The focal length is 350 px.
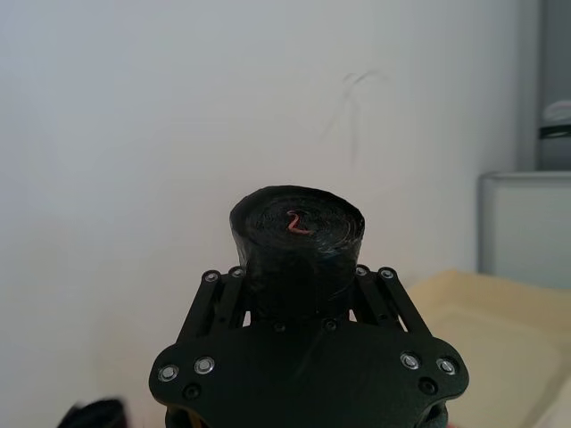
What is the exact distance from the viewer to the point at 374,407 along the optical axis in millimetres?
92

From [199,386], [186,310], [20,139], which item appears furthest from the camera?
[186,310]

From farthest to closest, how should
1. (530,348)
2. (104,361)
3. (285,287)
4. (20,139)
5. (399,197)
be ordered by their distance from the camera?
(399,197), (530,348), (104,361), (20,139), (285,287)

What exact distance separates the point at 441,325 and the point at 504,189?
0.370 meters

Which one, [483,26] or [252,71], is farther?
[483,26]

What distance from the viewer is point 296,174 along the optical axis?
20.34 inches

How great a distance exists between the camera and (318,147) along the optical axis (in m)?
0.538

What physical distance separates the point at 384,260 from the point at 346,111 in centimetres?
29.4

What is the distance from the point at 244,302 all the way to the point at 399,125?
0.596 meters

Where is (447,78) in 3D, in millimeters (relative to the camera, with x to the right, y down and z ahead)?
(346, -290, 742)

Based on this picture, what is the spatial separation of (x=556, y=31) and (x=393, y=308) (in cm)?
107.3

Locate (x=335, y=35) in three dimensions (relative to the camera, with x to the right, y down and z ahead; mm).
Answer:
(75, -268, 521)

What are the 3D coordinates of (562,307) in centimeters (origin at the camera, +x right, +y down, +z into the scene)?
(43.6, 14.5, 54.5)

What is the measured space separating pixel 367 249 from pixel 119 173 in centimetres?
43.6

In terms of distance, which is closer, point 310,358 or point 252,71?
point 310,358

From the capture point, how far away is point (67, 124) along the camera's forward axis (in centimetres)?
32.1

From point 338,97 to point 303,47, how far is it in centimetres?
9.9

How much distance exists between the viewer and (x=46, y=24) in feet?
0.984

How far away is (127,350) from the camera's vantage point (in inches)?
14.43

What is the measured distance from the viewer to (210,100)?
41.2cm

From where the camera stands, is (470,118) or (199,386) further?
(470,118)

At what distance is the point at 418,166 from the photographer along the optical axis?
28.05 inches

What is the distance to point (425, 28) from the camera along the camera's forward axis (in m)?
0.671
